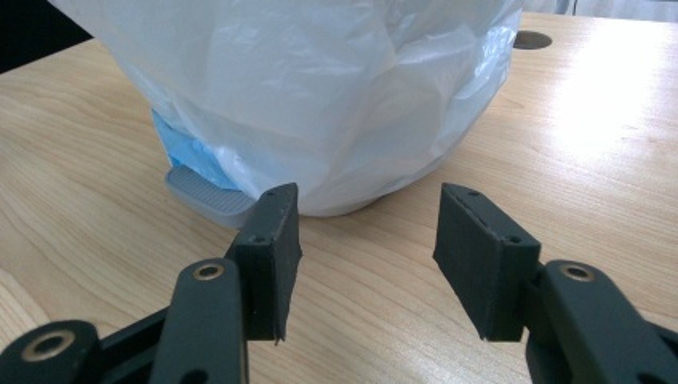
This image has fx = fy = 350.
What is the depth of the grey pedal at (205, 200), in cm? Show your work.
Real size ≈ 1.8 cm
Edges: (199, 213), (213, 184)
Size in the image = √((213 - 199)² + (213 - 184)²) = 32 px
Depth = focal length · real size / size in the image = 350 · 1.8 / 32 = 19.7 cm
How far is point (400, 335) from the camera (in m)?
0.154
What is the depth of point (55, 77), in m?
0.408
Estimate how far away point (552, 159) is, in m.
0.223
